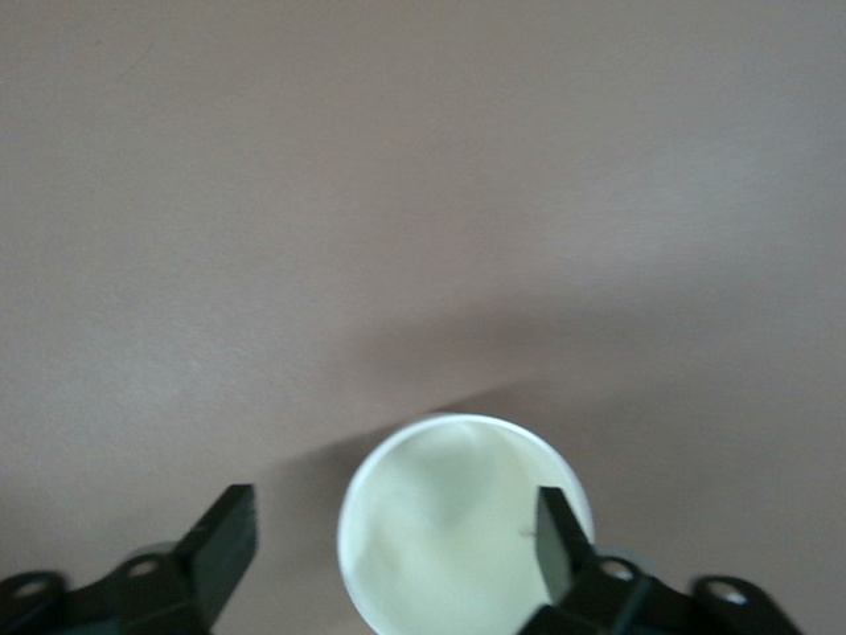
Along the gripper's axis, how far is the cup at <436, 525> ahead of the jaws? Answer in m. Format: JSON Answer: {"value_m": 0.057}
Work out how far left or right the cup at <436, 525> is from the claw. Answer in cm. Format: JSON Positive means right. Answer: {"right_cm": 1.4}
